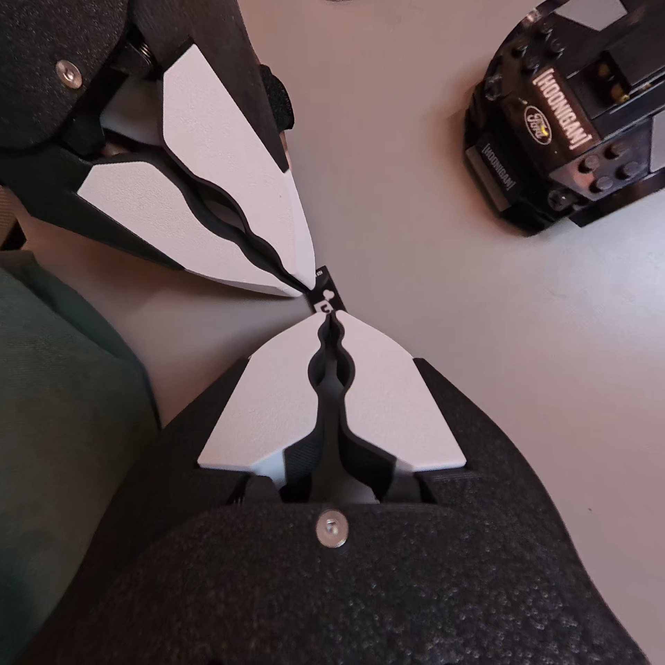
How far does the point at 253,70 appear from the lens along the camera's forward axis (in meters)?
0.086

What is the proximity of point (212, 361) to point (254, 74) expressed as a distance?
14.0 centimetres

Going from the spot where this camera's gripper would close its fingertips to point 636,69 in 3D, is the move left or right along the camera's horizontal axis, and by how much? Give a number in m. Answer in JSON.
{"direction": "right", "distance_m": 0.091}

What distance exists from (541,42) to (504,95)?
1.8cm

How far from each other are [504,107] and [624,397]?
0.126m

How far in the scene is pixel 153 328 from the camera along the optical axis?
18.4 cm

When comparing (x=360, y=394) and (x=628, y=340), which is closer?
(x=360, y=394)

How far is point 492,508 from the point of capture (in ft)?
0.183

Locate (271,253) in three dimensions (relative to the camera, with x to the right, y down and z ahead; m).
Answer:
(-0.029, -0.038, 0.134)

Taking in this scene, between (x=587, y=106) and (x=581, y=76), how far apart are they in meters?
0.010

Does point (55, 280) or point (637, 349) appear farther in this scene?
point (55, 280)

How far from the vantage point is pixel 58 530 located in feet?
0.445

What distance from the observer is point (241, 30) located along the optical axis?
8.0cm

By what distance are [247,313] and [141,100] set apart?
0.099 metres

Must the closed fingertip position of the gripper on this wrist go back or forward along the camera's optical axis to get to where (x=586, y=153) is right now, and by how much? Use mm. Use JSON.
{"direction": "back", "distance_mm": 49}

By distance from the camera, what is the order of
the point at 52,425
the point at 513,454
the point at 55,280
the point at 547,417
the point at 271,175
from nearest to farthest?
1. the point at 513,454
2. the point at 271,175
3. the point at 547,417
4. the point at 52,425
5. the point at 55,280

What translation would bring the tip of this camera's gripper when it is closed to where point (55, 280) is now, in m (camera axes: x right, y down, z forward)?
(-0.198, -0.029, 0.056)

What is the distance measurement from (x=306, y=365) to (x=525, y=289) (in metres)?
0.106

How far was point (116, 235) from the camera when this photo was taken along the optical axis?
10.6cm

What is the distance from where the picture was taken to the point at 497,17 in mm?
123

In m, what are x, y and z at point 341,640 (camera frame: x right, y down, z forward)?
(0.001, 0.042, 0.038)

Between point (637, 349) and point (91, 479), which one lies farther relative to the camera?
point (91, 479)

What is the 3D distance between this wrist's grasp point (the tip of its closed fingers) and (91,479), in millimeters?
158

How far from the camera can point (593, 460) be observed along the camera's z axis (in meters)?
0.122

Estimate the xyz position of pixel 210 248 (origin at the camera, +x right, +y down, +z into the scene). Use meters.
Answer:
(-0.051, -0.035, 0.116)

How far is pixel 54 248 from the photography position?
0.205 m

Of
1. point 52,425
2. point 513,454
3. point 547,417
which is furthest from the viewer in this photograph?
point 52,425
